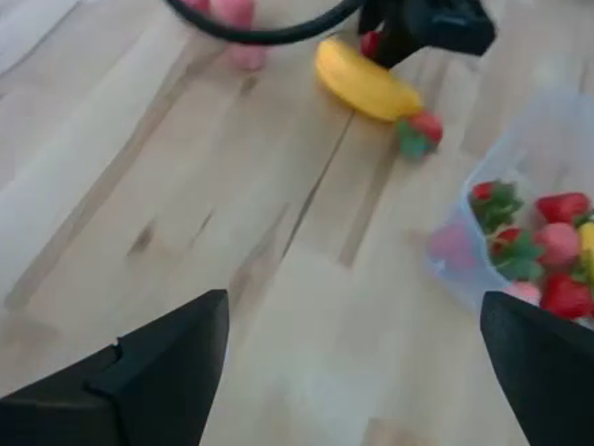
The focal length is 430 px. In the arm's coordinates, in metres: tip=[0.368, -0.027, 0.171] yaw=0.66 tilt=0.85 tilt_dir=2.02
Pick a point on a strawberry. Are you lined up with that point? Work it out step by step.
Strawberry: pixel (562, 208)
Spot straight below the gripper: (270, 393)
Gap right in the image ≈ 0.199 m
Gap up in the image ≈ 0.126 m
Image right, in the arm's axes = (cos(yaw), sin(yaw)) = (cos(0.66), sin(0.66)) = (0.790, 0.613)
Image up, in the arm's axes = (-sin(yaw), cos(yaw)) = (-0.613, 0.790)
Move = gap right · image right + gap up · image up = 0.199 · (0.790, 0.613) + 0.126 · (-0.613, 0.790) = (0.080, 0.222) m
Target = tip + move = (0.368, -0.027) + (0.080, 0.222) = (0.448, 0.195) m
Length of the move = √(0.080² + 0.222²) = 0.236 m
Lined up (within 0.02 m)? 0.236 ≥ 0.02, so no
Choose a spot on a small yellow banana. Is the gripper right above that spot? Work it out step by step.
Small yellow banana: pixel (363, 83)
Spot straight below the gripper: (270, 393)
Gap right in the image ≈ 0.054 m
Gap up in the image ≈ 0.218 m
Image right, in the arm's axes = (cos(yaw), sin(yaw)) = (cos(0.66), sin(0.66)) = (0.790, 0.613)
Image up, in the arm's axes = (-sin(yaw), cos(yaw)) = (-0.613, 0.790)
Move = gap right · image right + gap up · image up = 0.054 · (0.790, 0.613) + 0.218 · (-0.613, 0.790) = (-0.091, 0.205) m
Target = tip + move = (0.368, -0.027) + (-0.091, 0.205) = (0.277, 0.178) m
Length of the move = √((-0.091)² + 0.205²) = 0.224 m
Lined up (within 0.02 m)? 0.224 ≥ 0.02, so no
